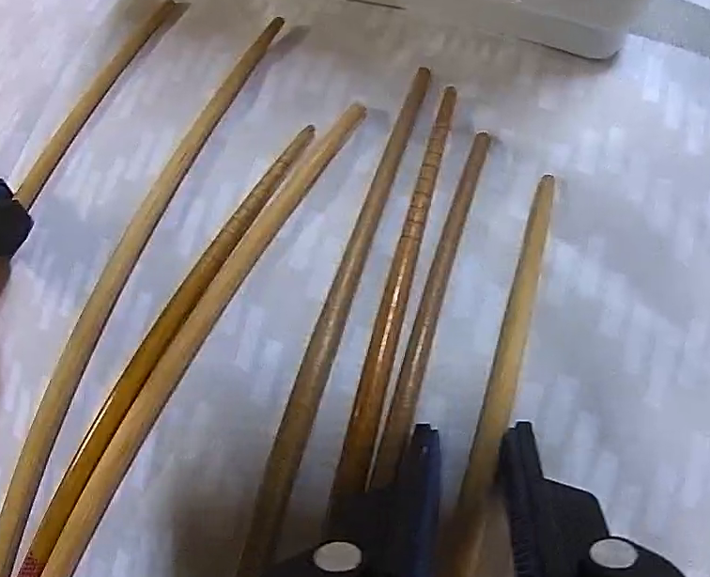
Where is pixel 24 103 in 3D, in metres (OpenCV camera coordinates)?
(-0.129, -0.069, 0.187)

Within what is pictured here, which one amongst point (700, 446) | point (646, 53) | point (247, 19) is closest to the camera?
point (700, 446)

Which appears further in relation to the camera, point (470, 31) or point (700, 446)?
point (470, 31)

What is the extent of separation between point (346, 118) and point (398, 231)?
3.6cm

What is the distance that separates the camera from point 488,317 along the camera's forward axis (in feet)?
0.432

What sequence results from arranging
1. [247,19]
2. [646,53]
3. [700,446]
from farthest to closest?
[247,19], [646,53], [700,446]

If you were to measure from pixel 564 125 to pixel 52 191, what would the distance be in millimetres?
159

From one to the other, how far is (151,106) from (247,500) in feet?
0.394

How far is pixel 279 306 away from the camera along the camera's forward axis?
14.4cm

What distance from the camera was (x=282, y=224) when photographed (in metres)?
0.149

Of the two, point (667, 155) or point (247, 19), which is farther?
point (247, 19)

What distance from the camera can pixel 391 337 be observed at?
5.30 inches

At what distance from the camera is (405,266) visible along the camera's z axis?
5.42 inches

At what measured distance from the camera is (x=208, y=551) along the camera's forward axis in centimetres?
13.3

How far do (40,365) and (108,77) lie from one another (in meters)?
0.096

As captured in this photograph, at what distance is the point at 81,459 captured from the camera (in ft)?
0.474

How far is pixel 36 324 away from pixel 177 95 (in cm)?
8.2

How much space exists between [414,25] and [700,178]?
0.092m

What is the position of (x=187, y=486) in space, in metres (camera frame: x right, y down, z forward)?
(-0.044, 0.049, 0.138)

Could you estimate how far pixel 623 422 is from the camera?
11.8 cm

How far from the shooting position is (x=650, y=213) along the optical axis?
12.9cm

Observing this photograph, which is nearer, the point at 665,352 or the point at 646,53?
the point at 665,352

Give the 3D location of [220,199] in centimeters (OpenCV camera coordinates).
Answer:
(-3.7, -2.4, 15.5)
